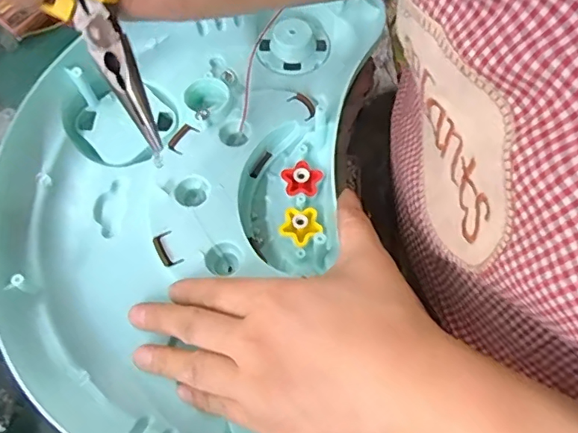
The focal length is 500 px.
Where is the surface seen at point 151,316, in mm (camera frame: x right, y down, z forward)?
(-73, 53, 268)

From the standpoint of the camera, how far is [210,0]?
25.2 cm

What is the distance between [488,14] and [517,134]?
43 mm

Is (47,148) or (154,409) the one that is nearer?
(154,409)

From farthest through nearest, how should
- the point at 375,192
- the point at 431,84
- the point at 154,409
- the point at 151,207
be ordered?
the point at 375,192, the point at 151,207, the point at 154,409, the point at 431,84

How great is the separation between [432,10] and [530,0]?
4.7 cm

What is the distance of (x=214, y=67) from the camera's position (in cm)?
36.9

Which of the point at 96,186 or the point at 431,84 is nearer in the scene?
the point at 431,84

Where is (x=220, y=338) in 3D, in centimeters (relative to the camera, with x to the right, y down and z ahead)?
(-3.2, 5.7, 23.6)

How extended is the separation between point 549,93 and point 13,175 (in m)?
0.28

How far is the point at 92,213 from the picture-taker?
0.31 m

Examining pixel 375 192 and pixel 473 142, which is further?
pixel 375 192

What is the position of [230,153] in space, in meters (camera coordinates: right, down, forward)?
(-0.038, -0.041, 0.328)

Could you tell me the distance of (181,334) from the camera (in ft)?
0.82

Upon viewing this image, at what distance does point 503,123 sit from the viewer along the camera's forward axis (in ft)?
0.61

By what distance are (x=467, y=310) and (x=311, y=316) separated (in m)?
0.10

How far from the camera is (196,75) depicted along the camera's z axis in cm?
36.9

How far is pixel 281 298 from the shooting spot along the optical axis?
226mm

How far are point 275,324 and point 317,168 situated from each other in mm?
147

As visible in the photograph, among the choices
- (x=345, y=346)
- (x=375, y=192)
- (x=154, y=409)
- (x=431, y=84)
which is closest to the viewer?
(x=345, y=346)

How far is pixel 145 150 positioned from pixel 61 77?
0.229 ft

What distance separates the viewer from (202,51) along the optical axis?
36.7cm

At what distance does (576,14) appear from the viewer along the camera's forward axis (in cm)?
15.0
